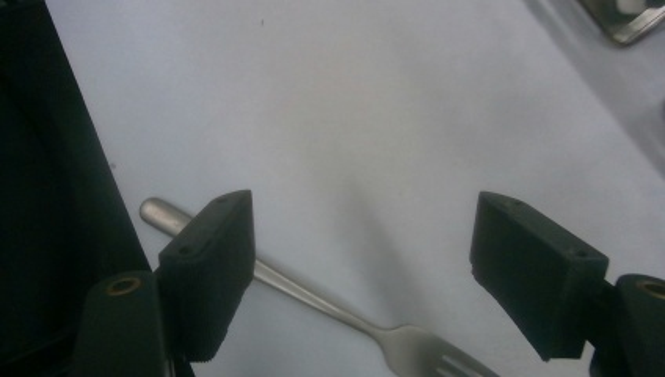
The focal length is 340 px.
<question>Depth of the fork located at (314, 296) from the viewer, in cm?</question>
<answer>Around 15.9 cm</answer>
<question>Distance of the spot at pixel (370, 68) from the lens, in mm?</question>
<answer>Around 181 mm</answer>
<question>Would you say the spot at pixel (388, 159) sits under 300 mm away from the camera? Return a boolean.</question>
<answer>True</answer>
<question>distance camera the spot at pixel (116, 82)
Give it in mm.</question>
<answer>Around 185 mm</answer>
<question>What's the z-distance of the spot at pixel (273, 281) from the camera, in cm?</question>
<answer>Around 16.0 cm</answer>
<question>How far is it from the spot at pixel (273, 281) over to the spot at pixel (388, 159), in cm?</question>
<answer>Around 8.1 cm</answer>
